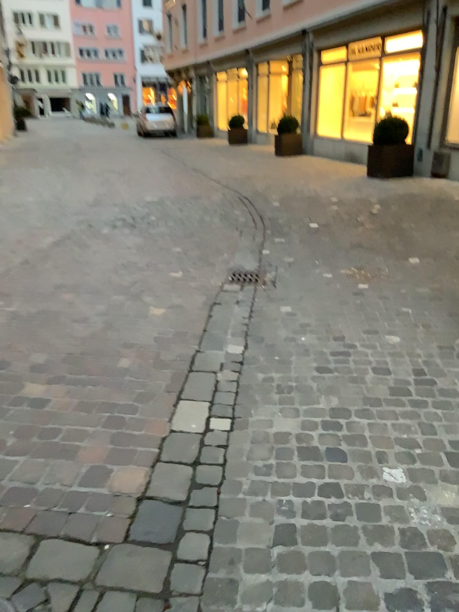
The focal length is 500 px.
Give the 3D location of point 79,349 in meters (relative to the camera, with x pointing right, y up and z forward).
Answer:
(-0.86, -0.28, 2.88)

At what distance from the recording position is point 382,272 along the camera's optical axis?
13.8 ft

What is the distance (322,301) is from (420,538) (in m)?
2.19

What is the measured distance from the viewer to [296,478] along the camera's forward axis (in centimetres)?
186

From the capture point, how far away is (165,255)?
15.1ft

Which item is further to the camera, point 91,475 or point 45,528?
point 91,475

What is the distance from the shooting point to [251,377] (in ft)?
8.56

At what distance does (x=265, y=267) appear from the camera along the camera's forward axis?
4352 millimetres

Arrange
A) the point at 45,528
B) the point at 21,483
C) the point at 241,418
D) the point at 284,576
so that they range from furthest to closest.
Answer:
the point at 241,418
the point at 21,483
the point at 45,528
the point at 284,576

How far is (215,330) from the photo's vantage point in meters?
3.18

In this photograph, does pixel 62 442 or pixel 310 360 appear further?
pixel 310 360

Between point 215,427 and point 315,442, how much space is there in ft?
1.42

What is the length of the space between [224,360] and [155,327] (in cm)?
62

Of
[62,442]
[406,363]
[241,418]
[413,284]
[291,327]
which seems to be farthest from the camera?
[413,284]

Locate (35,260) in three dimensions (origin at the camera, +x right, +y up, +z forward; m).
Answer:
(-1.67, 0.34, 4.38)

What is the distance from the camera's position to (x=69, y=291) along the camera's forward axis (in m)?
3.78

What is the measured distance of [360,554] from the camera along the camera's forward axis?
1487 millimetres

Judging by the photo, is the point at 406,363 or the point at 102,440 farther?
the point at 406,363

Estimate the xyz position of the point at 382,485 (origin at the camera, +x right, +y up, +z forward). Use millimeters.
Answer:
(550, -665, 1800)

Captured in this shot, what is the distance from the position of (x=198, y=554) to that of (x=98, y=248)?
3585mm

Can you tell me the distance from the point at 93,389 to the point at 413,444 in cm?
148

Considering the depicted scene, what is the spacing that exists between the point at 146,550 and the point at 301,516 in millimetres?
514

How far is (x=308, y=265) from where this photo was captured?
4.39 meters
